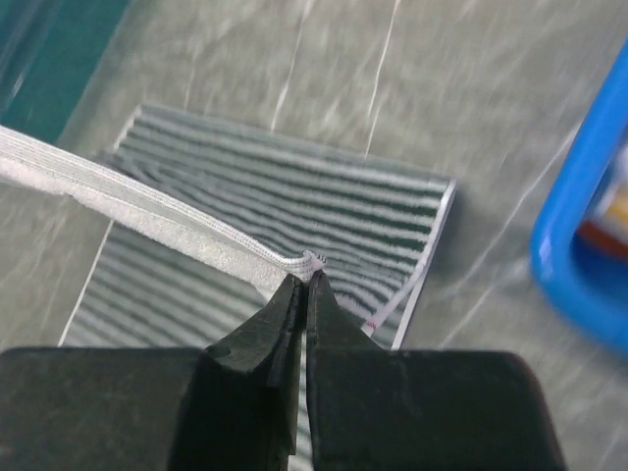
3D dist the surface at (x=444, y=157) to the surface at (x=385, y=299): 13.7 centimetres
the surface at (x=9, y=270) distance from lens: 48.7 centimetres
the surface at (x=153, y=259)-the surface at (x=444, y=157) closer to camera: the surface at (x=444, y=157)
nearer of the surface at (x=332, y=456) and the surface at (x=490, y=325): the surface at (x=332, y=456)
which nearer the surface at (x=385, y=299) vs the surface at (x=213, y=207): the surface at (x=385, y=299)
